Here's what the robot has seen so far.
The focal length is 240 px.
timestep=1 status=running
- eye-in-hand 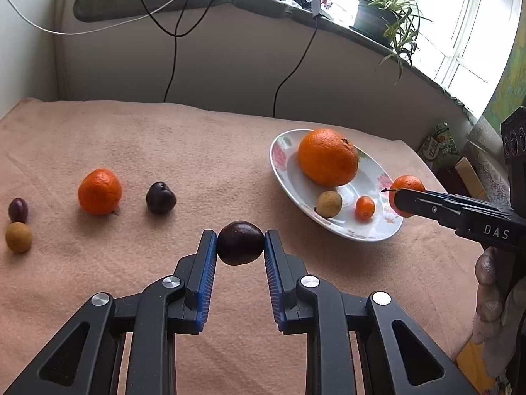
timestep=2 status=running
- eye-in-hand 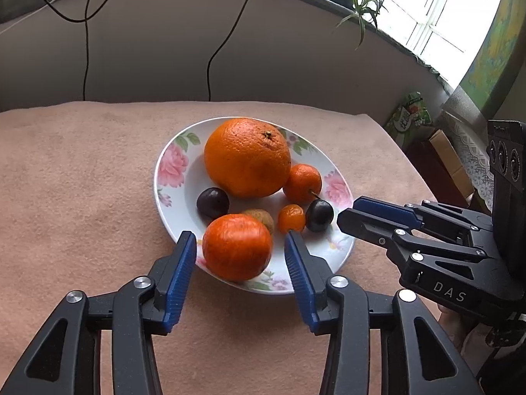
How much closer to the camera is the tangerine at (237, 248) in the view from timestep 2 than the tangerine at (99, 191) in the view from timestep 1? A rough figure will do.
5 centimeters.
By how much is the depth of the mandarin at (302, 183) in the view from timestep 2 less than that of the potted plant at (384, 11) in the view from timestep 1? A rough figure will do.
19 centimeters.
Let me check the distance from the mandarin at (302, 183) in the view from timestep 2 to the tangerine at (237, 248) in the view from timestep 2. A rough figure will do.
11 centimeters.
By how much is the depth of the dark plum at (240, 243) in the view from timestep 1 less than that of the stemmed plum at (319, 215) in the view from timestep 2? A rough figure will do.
8 centimeters.
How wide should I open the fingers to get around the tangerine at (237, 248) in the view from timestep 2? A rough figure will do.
4 centimeters.
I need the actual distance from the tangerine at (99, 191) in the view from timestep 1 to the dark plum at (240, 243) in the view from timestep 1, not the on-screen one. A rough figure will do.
13 centimeters.
